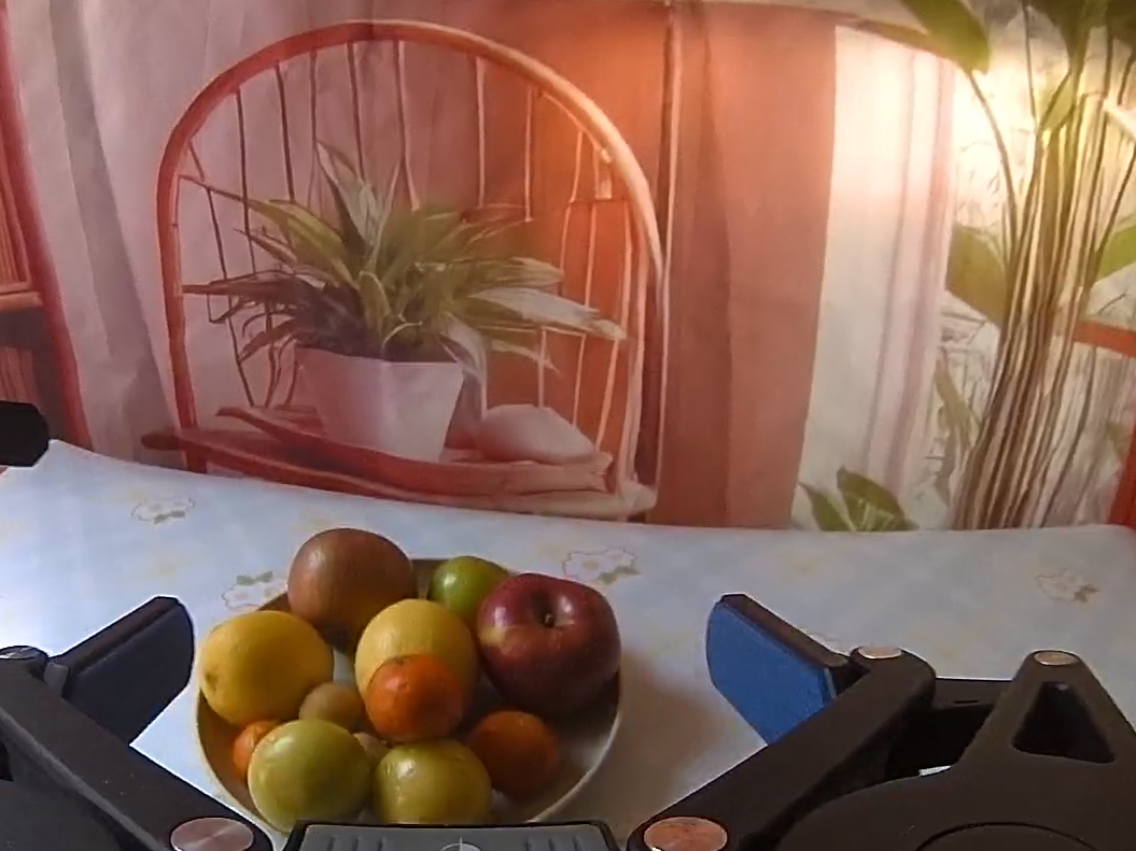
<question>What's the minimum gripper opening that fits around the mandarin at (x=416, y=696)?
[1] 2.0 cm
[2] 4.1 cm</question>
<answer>2</answer>
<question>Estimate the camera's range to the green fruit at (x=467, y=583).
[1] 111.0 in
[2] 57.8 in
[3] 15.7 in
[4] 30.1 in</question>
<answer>3</answer>
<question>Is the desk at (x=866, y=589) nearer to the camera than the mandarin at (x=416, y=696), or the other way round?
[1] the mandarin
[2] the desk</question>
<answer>1</answer>
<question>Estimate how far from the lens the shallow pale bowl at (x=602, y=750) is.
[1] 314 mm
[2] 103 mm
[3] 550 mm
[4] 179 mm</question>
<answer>1</answer>
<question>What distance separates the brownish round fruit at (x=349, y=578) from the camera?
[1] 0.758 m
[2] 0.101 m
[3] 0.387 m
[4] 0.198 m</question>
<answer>3</answer>
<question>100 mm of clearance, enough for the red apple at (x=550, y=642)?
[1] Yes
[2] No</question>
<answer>1</answer>
